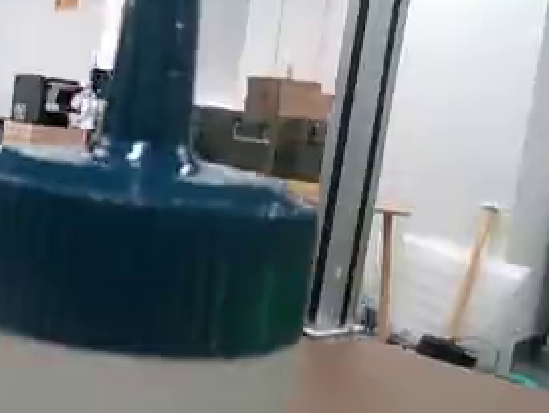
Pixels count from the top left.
The spot at (379,324) appears at a camera distance of 3.10 metres.
The spot at (312,189) appears at a camera distance of 2.80 metres.
The spot at (476,32) appears at a camera distance of 3.64 metres.
The spot at (468,205) appears at a camera distance of 3.63 metres.
The spot at (478,44) appears at a camera distance of 3.64 metres.
